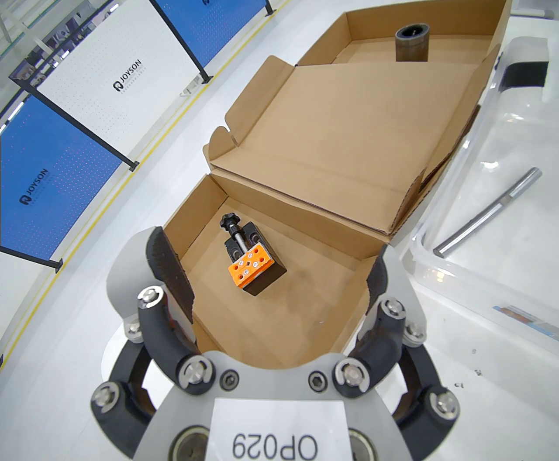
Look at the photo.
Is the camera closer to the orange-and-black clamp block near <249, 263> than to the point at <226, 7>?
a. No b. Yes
b.
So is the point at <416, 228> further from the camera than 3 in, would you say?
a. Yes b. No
a.
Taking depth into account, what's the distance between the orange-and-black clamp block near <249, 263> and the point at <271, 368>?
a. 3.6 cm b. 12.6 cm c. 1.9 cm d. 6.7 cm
b.
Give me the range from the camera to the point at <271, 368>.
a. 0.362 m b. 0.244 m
b.
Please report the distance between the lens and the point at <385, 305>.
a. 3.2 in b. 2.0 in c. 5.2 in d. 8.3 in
a.
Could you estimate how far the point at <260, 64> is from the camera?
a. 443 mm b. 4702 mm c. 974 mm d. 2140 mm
d.
